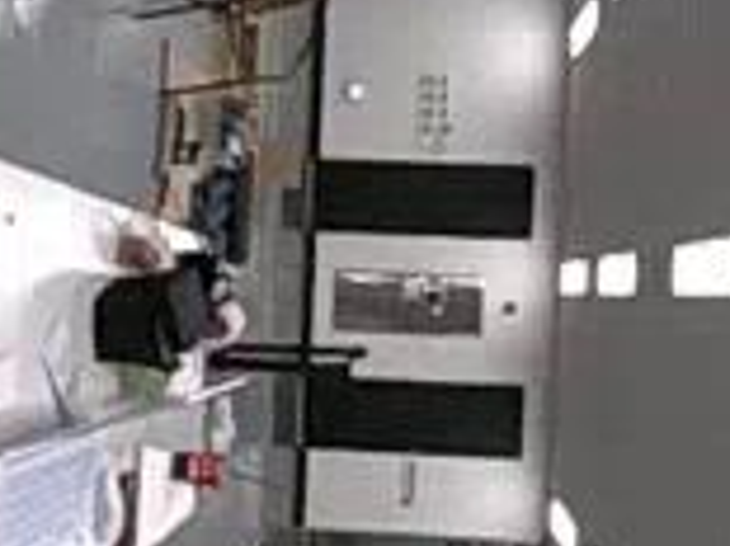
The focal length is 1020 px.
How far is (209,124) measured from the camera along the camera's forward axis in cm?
513.5

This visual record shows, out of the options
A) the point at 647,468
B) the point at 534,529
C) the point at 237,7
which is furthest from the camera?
the point at 534,529

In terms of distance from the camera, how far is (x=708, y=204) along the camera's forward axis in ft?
17.807

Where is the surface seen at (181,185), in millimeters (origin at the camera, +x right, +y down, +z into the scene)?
(-854, -404, 4751)

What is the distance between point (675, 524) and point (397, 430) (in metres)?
4.591

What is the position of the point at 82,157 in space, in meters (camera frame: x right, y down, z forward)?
(-0.985, -0.402, 3.555)

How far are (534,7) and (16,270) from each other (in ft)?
31.376

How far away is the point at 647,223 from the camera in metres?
6.723

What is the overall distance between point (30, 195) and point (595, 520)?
7.033 metres

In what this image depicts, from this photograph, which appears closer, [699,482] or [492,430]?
[699,482]

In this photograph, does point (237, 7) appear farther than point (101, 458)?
Yes

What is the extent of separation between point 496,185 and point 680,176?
164.05 inches

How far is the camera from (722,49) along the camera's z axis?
210.11 inches

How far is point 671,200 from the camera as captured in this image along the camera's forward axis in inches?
242.05

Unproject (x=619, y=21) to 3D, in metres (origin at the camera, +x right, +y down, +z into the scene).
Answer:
(1.962, -1.946, 7.932)

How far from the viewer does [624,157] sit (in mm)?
7490

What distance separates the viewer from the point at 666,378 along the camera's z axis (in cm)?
604.6

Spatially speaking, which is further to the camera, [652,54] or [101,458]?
[652,54]

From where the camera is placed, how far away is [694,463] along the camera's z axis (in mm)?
5366

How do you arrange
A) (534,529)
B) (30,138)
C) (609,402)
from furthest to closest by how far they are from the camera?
(534,529), (609,402), (30,138)

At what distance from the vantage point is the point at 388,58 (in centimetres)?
1023.6

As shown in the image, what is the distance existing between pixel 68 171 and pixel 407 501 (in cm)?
708.0

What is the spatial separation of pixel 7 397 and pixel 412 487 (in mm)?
8998
